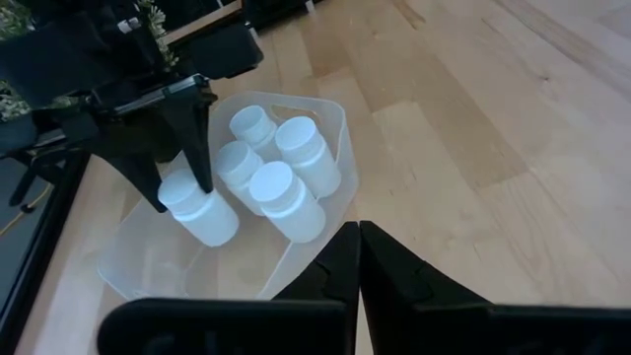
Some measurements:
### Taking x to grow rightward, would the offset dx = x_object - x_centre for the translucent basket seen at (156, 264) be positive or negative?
negative

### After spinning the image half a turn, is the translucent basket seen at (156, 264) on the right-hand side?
yes

